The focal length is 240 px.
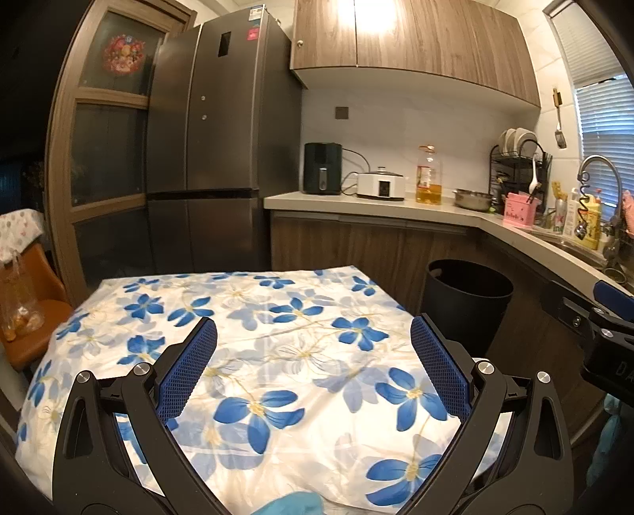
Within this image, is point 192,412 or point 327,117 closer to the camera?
point 192,412

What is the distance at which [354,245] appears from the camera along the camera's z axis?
1046mm

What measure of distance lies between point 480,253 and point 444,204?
47.4 cm

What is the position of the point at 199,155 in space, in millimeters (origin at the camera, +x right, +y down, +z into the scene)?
(-518, -436, 936)

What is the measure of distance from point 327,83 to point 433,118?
28.17 inches

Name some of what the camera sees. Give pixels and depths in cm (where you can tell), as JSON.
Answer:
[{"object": "orange chair", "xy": [54, 315]}, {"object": "flowered tablecloth", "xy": [277, 356], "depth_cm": 32.5}, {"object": "grey fridge", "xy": [221, 142], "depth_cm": 89.8}, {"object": "black round trash bin", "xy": [467, 301], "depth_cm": 37.8}]

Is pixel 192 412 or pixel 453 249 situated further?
pixel 453 249

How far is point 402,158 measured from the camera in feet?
4.51

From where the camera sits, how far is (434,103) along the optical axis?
1.21m

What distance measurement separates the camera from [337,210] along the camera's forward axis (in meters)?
1.01

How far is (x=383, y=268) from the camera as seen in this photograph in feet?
3.43

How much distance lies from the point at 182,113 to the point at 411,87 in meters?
1.30

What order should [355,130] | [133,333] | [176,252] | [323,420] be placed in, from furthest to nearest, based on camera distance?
[355,130] → [176,252] → [133,333] → [323,420]

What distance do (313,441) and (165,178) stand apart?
125.4 centimetres

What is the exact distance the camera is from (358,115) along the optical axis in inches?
53.43

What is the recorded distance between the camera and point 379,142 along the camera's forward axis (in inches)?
54.34

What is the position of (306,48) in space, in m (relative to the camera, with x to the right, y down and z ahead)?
(-0.046, -1.123, 0.976)

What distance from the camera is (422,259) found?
993 millimetres
